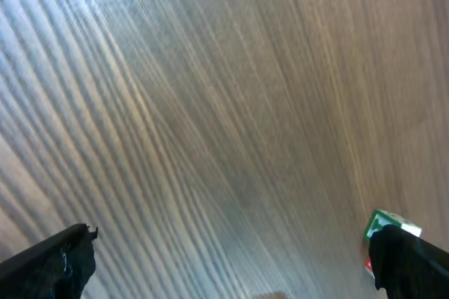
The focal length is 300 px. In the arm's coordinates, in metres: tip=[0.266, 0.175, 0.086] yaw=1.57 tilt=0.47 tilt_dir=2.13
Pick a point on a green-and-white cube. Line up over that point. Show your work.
Green-and-white cube: at (382, 218)
Where the gripper would land: (173, 156)
Gap right in the image ≈ 0.186 m
Gap up in the image ≈ -0.078 m
Image right, in the arm's axes = (cos(yaw), sin(yaw)) = (cos(1.57), sin(1.57)) = (0.001, 1.000)
Image up, in the arm's axes = (-sin(yaw), cos(yaw)) = (-1.000, 0.001)
Move = gap right * image right + gap up * image up = 0.186 * (0.001, 1.000) + (-0.078) * (-1.000, 0.001) = (0.078, 0.186) m
Goal = tip + move = (0.266, 0.175) + (0.078, 0.186) = (0.344, 0.361) m
Distance to move = sqrt(0.078^2 + 0.186^2) = 0.202 m
Lined up before moving (within 0.02 m)? 0.202 >= 0.02, so no
